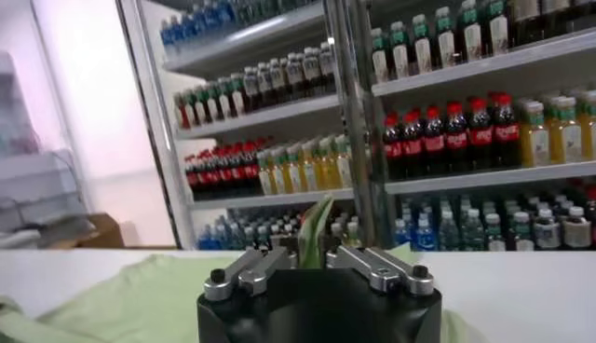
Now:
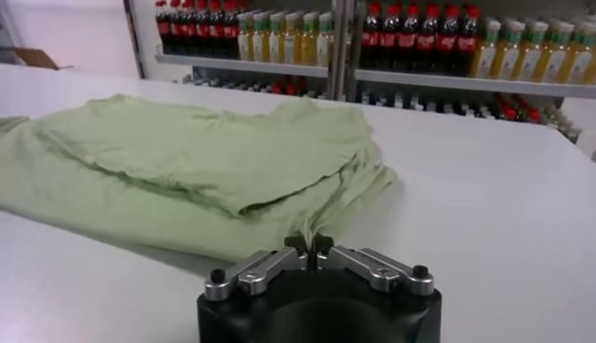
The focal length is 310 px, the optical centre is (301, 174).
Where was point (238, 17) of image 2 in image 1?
[258, 156]
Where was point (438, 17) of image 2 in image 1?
[463, 112]
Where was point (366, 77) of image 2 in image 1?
[399, 190]
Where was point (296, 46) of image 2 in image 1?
[317, 172]
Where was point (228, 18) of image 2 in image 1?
[248, 158]
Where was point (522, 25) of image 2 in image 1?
[571, 99]
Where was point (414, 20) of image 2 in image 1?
[438, 122]
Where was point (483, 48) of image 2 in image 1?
[531, 132]
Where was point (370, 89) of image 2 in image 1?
[411, 198]
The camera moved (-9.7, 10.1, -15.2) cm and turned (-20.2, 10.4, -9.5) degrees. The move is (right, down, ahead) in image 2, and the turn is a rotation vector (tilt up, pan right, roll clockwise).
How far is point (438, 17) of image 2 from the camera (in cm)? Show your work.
Same point in image 1: (463, 112)
Lens distortion: small
Corrected for the turn = (463, 112) rotated by (20.2, -10.4, 9.5) degrees = (429, 22)
Disparity in x = 429 - 438 = -9 px, too small to triangulate
Depth ~ 114.7 cm
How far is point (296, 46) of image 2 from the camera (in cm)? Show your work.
Same point in image 1: (317, 172)
Lens distortion: small
Corrected for the turn = (317, 172) rotated by (20.2, -10.4, 9.5) degrees = (269, 55)
Disparity in x = 269 - 296 = -27 px
Pixels from centre = 269 - 301 = -32 px
Depth = (focal length * move right - pixels from centre * move ahead) / disparity = (310 * (-9.7) - (-32) * (-15.2)) / (-27) = (-3007 - 486.4) / (-27) = -3493.4 / (-27) = 129.4 cm
